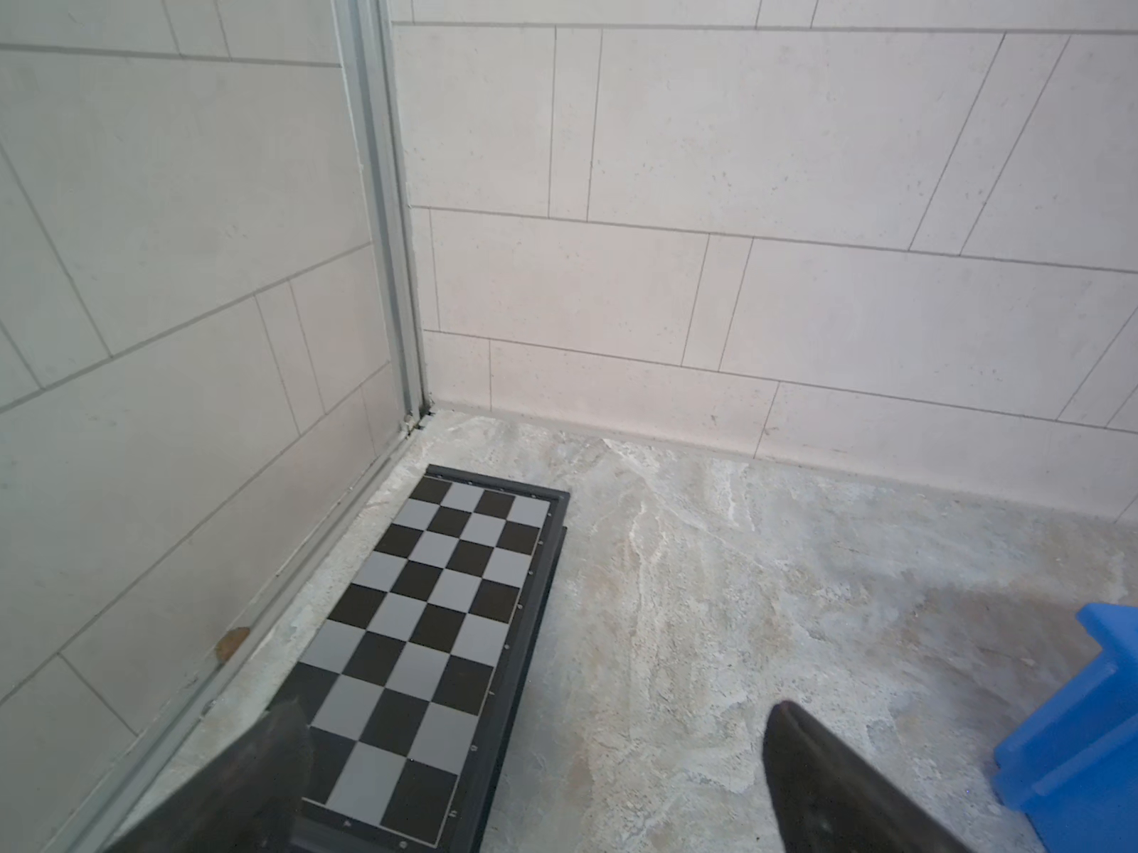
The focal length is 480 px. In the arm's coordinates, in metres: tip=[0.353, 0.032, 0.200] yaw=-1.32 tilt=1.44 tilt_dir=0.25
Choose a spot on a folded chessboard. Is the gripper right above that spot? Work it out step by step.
Folded chessboard: at (436, 614)
Spot straight below the gripper: below the picture
Offset right in the picture ≈ -0.062 m
Offset up in the picture ≈ 0.130 m
Picture right, in the arm's axes = (cos(yaw), sin(yaw)) = (cos(-1.32), sin(-1.32)) = (0.248, -0.969)
Picture up, in the arm's axes = (-sin(yaw), cos(yaw)) = (0.969, 0.248)
Move = offset right * picture right + offset up * picture up = -0.062 * (0.248, -0.969) + 0.130 * (0.969, 0.248) = (0.111, 0.092) m
New position = tip + move = (0.353, 0.032) + (0.111, 0.092) = (0.464, 0.124) m
Distance to move = sqrt(0.111^2 + 0.092^2) = 0.144 m
Lined up (within 0.02 m)? 0.144 >= 0.02, so no
